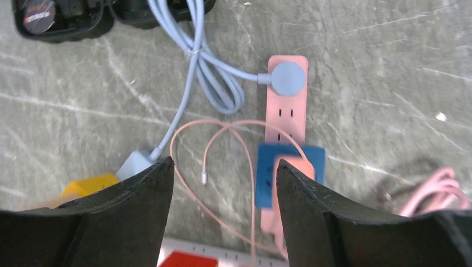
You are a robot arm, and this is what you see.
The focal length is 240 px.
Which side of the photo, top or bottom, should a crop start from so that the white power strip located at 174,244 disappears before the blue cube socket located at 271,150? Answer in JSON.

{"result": "bottom"}

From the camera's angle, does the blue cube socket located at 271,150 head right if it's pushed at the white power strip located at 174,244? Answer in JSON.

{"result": "no"}

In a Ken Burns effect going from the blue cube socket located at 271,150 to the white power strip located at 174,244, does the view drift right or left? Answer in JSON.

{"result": "left"}

